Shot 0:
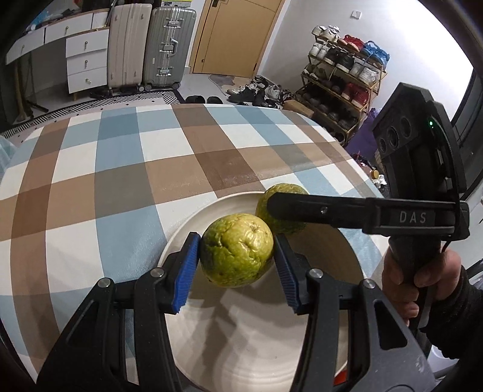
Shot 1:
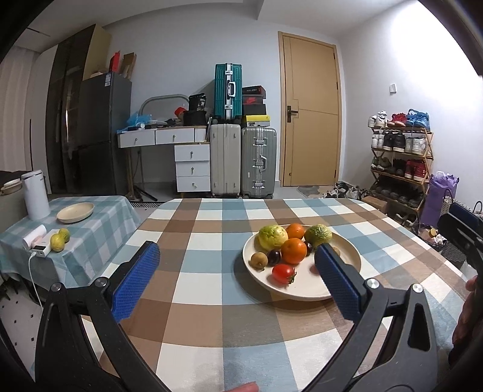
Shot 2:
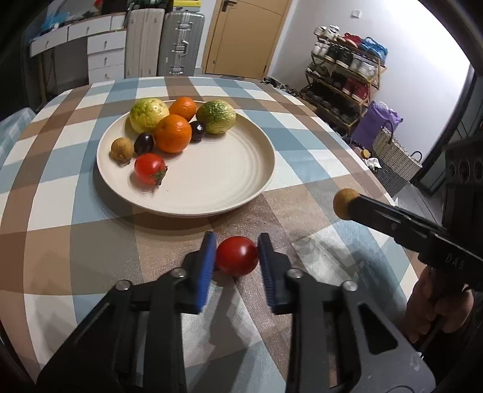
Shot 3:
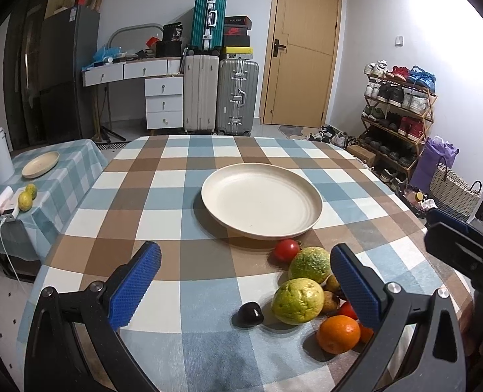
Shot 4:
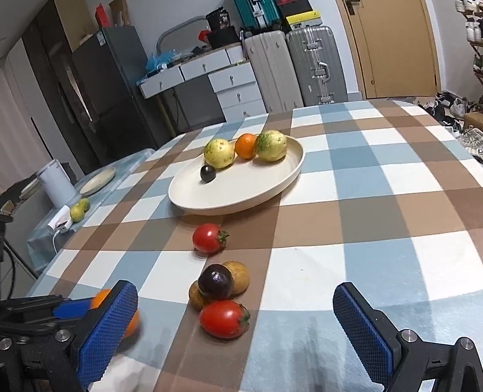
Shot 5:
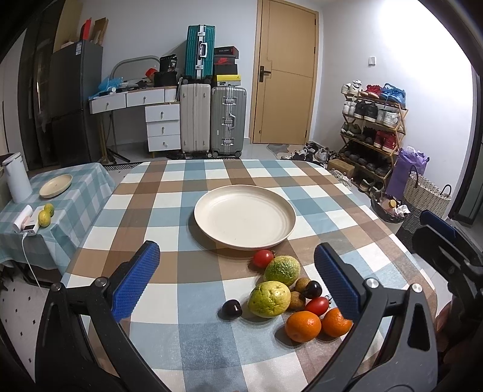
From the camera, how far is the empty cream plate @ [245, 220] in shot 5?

0.367 meters.

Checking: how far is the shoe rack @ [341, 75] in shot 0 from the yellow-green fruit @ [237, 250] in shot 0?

1.718 meters.

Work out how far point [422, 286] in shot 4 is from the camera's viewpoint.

0.130 meters.

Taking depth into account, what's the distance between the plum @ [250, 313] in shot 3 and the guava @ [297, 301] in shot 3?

0.046 meters.

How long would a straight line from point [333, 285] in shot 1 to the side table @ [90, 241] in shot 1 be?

0.704 meters.

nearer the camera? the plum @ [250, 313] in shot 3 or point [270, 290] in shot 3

The plum @ [250, 313] in shot 3.

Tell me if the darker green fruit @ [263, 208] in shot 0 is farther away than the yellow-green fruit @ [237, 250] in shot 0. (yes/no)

Yes.

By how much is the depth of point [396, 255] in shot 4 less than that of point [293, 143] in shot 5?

2.456 meters.

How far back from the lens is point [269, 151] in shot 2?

0.213 meters.

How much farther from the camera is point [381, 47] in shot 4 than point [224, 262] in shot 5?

1.338 meters.

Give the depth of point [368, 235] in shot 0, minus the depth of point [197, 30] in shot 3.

-1.030 meters.

